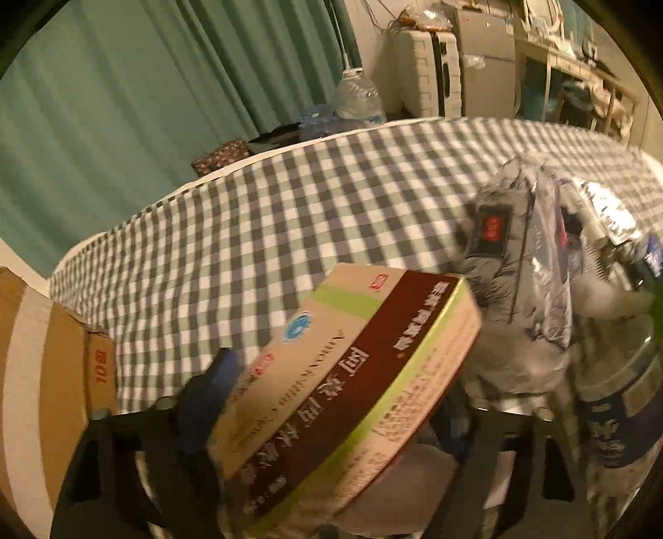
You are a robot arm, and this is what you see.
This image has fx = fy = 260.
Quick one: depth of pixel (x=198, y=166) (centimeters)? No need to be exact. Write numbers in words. one hundred eleven centimetres
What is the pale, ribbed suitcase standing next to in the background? A grey cabinet-like appliance
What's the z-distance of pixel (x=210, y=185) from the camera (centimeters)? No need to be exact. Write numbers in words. twenty-two centimetres
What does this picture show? A gripper is around a beige and brown box with Chinese writing, above a surface covered in checked fabric, with packages, a curtain and a suitcase around it.
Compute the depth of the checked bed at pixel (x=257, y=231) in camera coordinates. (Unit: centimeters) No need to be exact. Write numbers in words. eighteen centimetres
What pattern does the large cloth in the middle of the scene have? It has a dark and white checked pattern.
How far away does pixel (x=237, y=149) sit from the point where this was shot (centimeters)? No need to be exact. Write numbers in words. one hundred twenty-five centimetres
